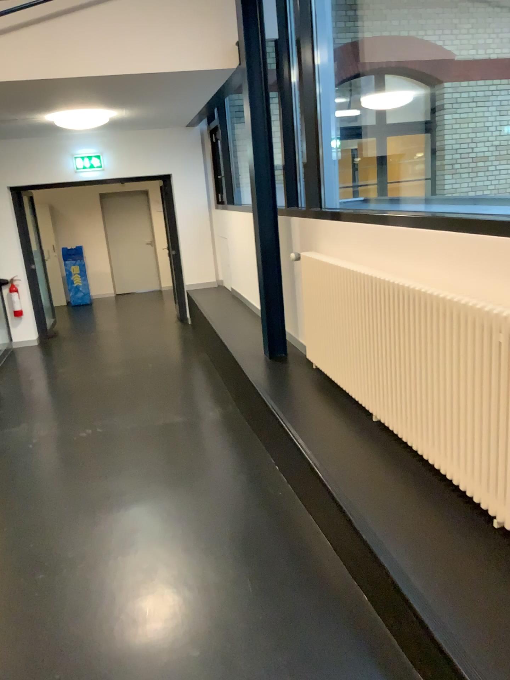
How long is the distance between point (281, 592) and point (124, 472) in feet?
5.35

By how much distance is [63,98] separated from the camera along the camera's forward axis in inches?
177

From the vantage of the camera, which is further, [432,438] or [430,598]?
[432,438]

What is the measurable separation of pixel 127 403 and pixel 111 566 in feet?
8.13

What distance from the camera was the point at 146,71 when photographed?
3.97 meters

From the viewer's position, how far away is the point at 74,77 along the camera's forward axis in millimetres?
3891

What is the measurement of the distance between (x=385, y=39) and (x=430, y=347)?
122 inches

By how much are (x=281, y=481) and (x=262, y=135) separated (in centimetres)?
243

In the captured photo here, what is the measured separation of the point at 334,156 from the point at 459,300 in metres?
2.27

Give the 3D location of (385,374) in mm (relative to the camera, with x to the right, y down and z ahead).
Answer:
(626, 200, 2701)

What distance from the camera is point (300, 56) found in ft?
12.5

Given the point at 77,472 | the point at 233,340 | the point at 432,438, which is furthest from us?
the point at 233,340

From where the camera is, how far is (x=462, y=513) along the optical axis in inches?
86.1

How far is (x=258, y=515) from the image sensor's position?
292cm

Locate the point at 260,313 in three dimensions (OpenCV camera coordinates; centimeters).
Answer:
(5, -15, 445)

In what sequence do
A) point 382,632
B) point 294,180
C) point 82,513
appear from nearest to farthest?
point 382,632
point 82,513
point 294,180

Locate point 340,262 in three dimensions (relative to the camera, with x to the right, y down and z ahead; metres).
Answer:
(0.48, -0.39, 3.15)

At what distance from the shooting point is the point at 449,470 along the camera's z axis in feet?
7.26

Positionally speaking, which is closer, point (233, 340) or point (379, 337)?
point (379, 337)

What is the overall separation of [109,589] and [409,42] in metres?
4.24

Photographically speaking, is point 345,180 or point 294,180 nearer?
point 294,180

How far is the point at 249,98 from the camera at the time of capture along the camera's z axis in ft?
13.5

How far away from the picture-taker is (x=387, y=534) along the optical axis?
211cm
